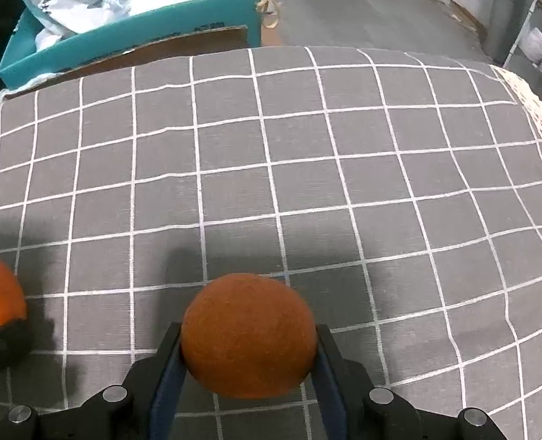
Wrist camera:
Which one is less deep in the scene, pixel (147, 95) or pixel (475, 332)?
Pixel (475, 332) is nearer the lens.
I'd like the distance from the camera to pixel (266, 135). A rough figure will do.
8 in.
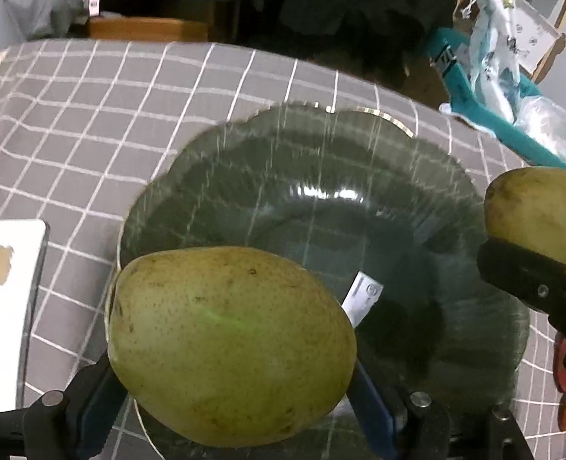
Which one is less deep in the scene, pixel (305, 436) or pixel (392, 346)?
Pixel (305, 436) is nearer the lens.
I'd like the distance from the camera to pixel (270, 78). A rough figure will do.
10 in.
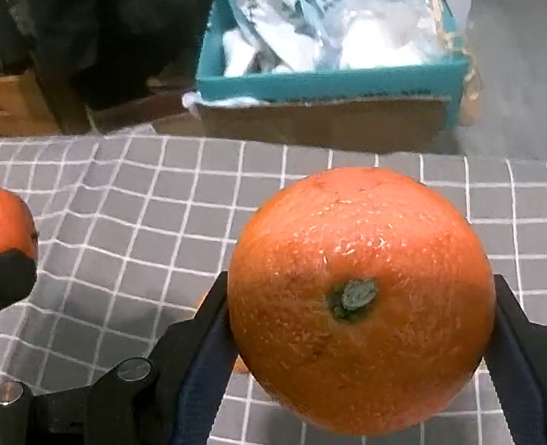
Which one is less deep in the scene, pixel (135, 376) or pixel (254, 51)?
Pixel (135, 376) is nearer the lens.
I'd like the distance from the camera to pixel (447, 256). A rough figure will do.
3 in.
